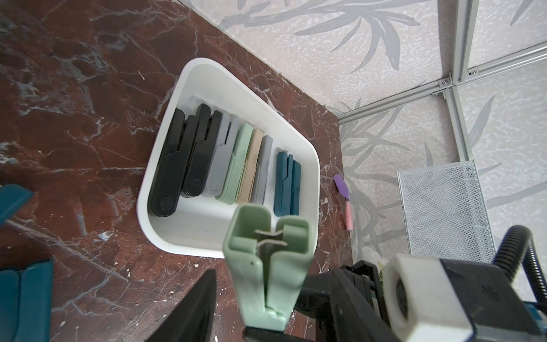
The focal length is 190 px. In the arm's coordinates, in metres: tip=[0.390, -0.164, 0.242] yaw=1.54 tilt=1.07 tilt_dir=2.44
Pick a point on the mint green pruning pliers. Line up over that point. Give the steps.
Mint green pruning pliers: pixel (267, 267)
Spot straight below the gripper: (272, 278)
Gap right in the picture ≈ -0.008 m
Gap up in the picture ≈ 0.006 m
Picture right, in the arm's axes = (cos(yaw), sin(yaw)) = (cos(1.54), sin(1.54)) = (0.031, 1.000)
Picture up, in the arm's axes = (-sin(yaw), cos(yaw)) = (-1.000, 0.031)
Move = gap right × picture right + gap up × picture up = -0.008 × (0.031, 1.000) + 0.006 × (-1.000, 0.031) = (-0.006, -0.008) m
Goal = tip + move = (0.390, -0.164) + (-0.006, -0.008) = (0.384, -0.172) m
Length of the move = √((-0.006)² + (-0.008)²) = 0.010 m
Lined up already (within 0.02 m)? 0.010 < 0.02, so yes
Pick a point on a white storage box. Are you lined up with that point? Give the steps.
White storage box: pixel (144, 191)
Spot straight below the gripper: (272, 278)
Gap right in the picture ≈ -0.022 m
Gap up in the picture ≈ 0.056 m
Picture right, in the arm's axes = (cos(yaw), sin(yaw)) = (cos(1.54), sin(1.54)) = (0.031, 1.000)
Picture up, in the arm's axes = (-sin(yaw), cos(yaw)) = (-1.000, 0.031)
Move = gap right × picture right + gap up × picture up = -0.022 × (0.031, 1.000) + 0.056 × (-1.000, 0.031) = (-0.057, -0.020) m
Goal = tip + move = (0.390, -0.164) + (-0.057, -0.020) = (0.333, -0.184) m
Length of the move = √((-0.057)² + (-0.020)²) = 0.060 m
Lined up (within 0.02 m)? 0.060 ≥ 0.02, so no
